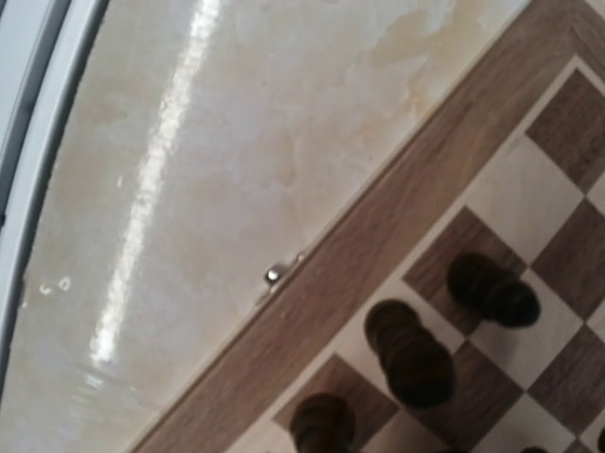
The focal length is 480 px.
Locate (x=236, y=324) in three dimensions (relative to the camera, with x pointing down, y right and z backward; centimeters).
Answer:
(3.6, -2.2, -17.3)

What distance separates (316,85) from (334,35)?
2.0 cm

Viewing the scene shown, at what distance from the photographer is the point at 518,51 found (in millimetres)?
142

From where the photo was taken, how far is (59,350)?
17.4cm

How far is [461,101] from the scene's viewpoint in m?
0.144

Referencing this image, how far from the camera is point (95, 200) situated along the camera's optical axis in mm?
171

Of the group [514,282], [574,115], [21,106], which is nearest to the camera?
[514,282]

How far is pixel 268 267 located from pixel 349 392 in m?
0.052

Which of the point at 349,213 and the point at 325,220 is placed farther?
the point at 325,220

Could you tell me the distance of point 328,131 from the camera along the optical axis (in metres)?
0.169

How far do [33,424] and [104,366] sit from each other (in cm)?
4.5

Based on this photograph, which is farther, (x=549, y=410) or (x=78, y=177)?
(x=78, y=177)

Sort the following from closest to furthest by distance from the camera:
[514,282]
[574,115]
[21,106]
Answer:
1. [514,282]
2. [574,115]
3. [21,106]

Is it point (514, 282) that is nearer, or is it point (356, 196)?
point (514, 282)

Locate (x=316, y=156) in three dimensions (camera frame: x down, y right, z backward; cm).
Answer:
(-2.5, 0.6, -16.9)

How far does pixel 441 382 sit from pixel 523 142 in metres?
0.088

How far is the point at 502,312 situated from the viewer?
11.0 cm

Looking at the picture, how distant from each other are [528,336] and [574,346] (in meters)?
0.018

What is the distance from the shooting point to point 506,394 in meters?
0.149

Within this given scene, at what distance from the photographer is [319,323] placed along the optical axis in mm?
148

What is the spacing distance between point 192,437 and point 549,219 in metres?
0.137

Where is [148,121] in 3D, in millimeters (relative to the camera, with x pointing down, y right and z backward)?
(-38, -54, -169)

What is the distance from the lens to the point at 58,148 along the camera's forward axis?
0.170 meters
